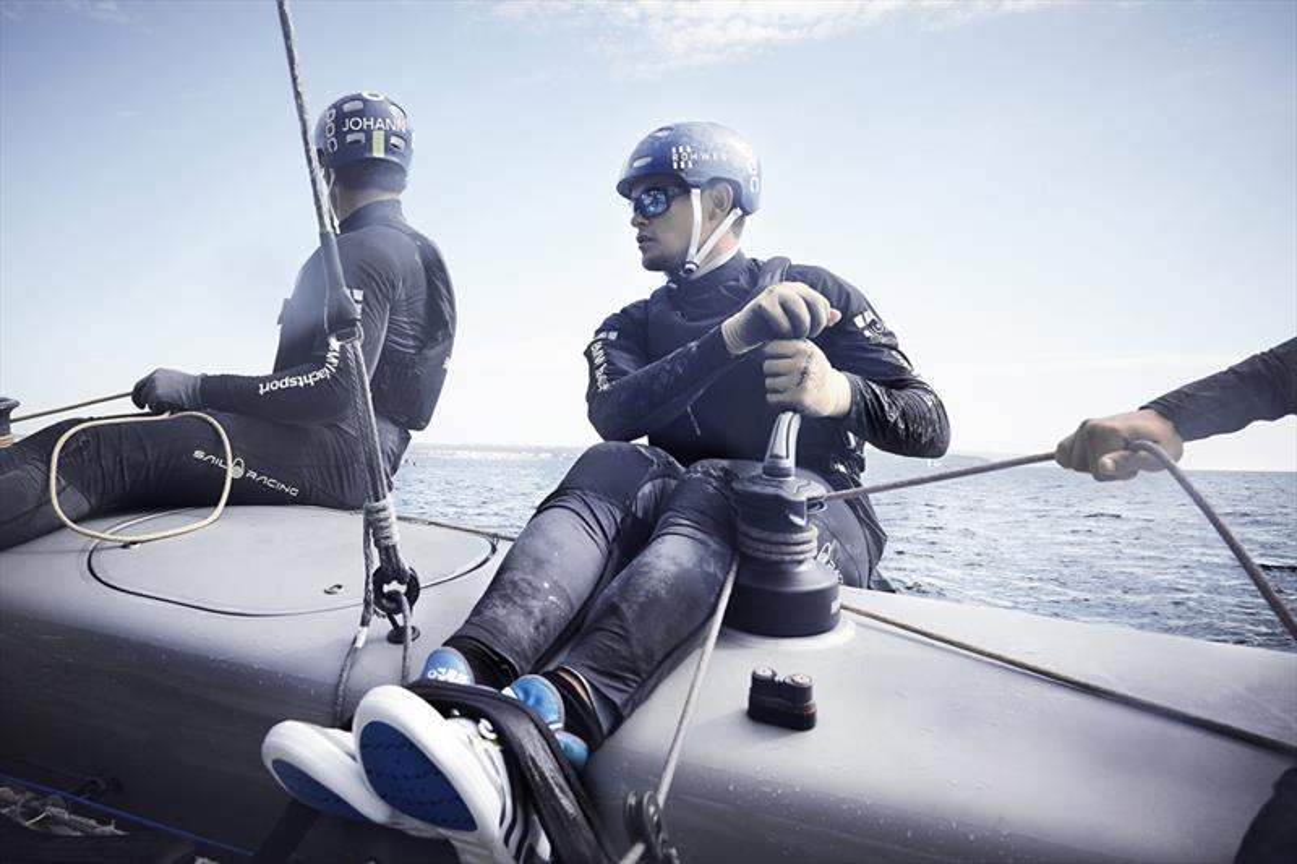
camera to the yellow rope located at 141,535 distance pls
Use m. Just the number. 1.65
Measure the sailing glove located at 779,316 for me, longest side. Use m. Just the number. 0.18
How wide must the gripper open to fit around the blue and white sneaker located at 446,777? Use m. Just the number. 0.13
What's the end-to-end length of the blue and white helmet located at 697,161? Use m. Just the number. 0.28
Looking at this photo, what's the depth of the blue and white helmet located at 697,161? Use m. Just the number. 1.67
